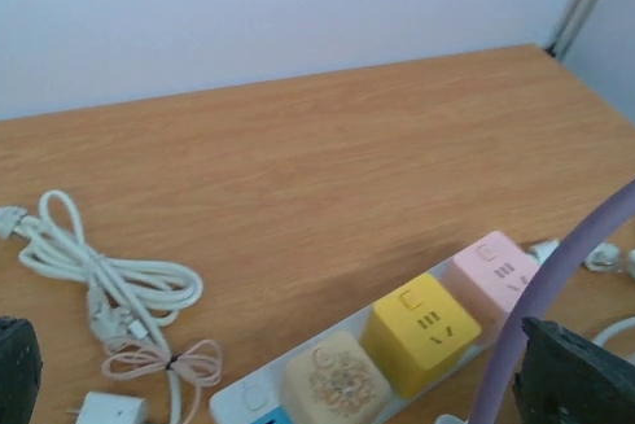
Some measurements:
Q: If a line-scan sensor read this frame column by column starting from the right edge, which would it capture first, the white power strip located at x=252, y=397 or the plug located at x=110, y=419?
A: the white power strip
Q: In image coordinates where x increases rightward, what sign, negative or positive, does the horizontal displacement from the plug to the white power strip have?
A: positive
